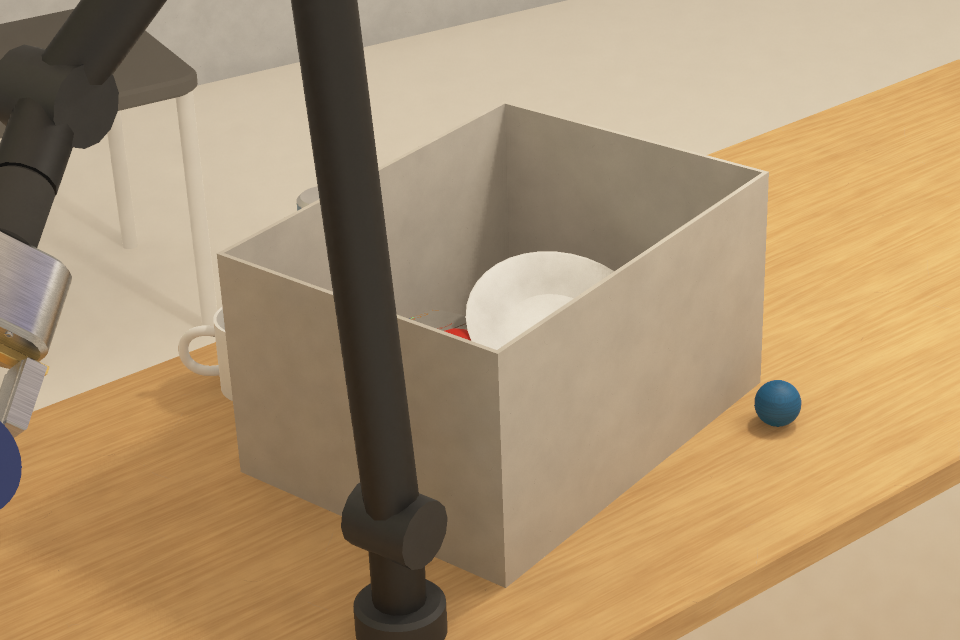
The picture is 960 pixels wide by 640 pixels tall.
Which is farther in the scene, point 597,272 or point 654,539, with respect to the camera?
point 597,272

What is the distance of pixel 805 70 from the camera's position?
4.240 m

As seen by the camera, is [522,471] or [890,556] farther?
[890,556]

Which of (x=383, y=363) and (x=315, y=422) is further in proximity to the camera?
(x=315, y=422)

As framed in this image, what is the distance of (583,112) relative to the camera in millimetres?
4079

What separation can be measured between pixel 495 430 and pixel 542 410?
5.6 cm

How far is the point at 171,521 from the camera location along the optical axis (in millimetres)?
1702

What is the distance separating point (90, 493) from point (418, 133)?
7.675ft

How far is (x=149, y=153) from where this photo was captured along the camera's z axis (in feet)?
13.022

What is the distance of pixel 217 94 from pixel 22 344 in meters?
3.128

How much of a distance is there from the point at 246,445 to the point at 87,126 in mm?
555

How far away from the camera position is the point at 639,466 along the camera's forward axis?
5.666ft

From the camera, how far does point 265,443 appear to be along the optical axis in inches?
67.99

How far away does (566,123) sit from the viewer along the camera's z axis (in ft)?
6.198

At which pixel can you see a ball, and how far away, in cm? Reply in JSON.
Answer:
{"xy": [777, 403], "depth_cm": 177.7}

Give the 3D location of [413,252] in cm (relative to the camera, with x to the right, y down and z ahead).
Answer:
(-6.3, -6.4, 187.7)

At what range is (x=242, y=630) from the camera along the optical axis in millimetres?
1565

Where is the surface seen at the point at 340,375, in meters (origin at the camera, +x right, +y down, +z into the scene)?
(-0.115, 0.046, 1.624)
